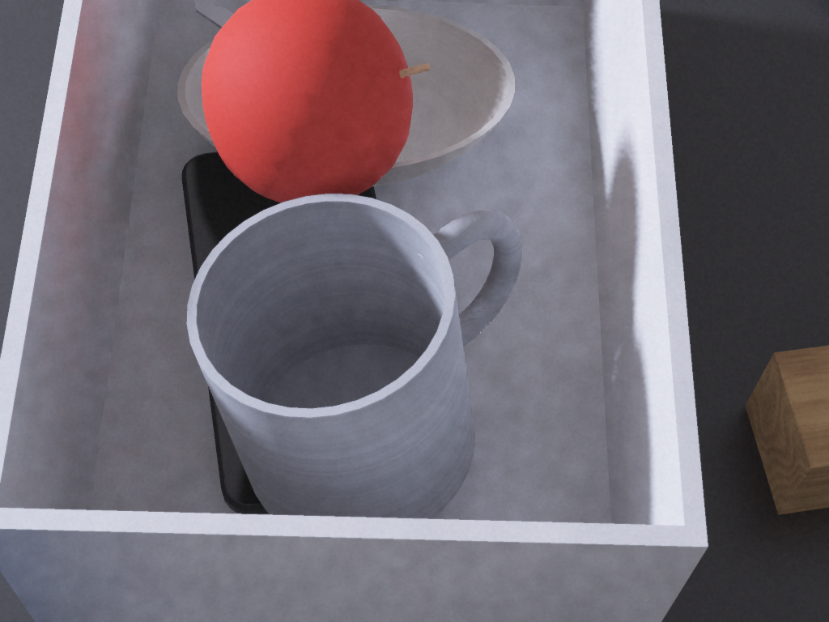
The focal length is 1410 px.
Input: Depth of the mug at (342, 339) from the viewer in millimeters?
Output: around 523 mm
Input: What is the distance between the mug at (342, 339) and point (391, 97), measured point to point in millimeters?
Output: around 105 mm
Input: Straight-line distance, point (121, 266) to point (380, 354) in millimeters?
Output: around 112 mm
Input: From the camera, how far is point (799, 14) in millimeters?
Output: around 636 mm
